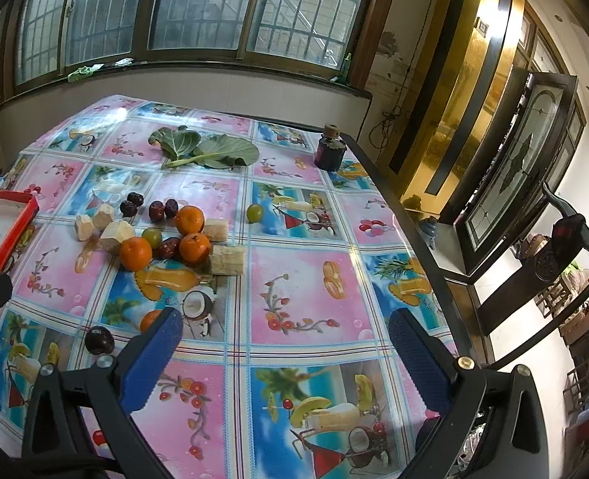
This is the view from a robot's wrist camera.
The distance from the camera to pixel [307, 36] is 110.8cm.
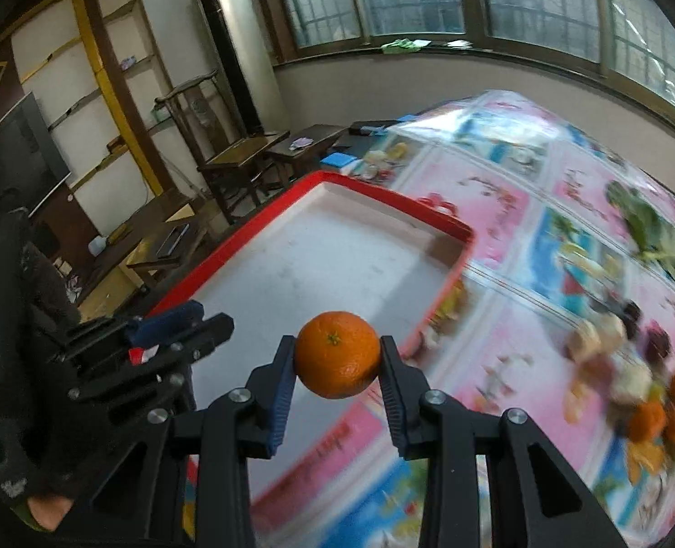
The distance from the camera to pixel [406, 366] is 9.6cm.
